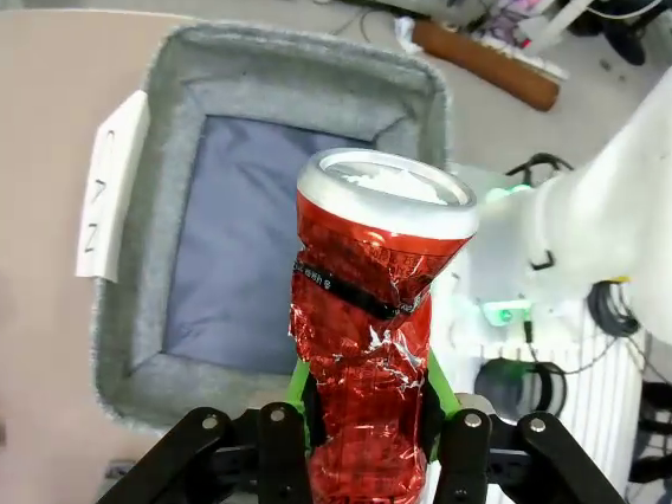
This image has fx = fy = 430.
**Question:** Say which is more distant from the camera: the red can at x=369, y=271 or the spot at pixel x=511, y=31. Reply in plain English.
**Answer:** For the red can at x=369, y=271 versus the spot at pixel x=511, y=31, the deeper object is the spot at pixel x=511, y=31.

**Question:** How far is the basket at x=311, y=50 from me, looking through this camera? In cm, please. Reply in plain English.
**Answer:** The z-distance from the camera to the basket at x=311, y=50 is 30.7 centimeters.

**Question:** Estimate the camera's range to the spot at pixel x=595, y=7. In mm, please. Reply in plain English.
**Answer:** The estimated depth of the spot at pixel x=595, y=7 from the camera is 1280 millimeters.

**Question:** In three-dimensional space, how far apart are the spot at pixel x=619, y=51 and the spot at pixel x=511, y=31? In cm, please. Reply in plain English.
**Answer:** Going straight from the spot at pixel x=619, y=51 to the spot at pixel x=511, y=31 covers 93.2 centimeters.

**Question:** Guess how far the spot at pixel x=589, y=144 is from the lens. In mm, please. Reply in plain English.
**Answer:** The spot at pixel x=589, y=144 has a depth from the camera of 1618 millimeters.

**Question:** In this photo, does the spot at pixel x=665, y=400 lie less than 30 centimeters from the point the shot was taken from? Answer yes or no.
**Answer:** No

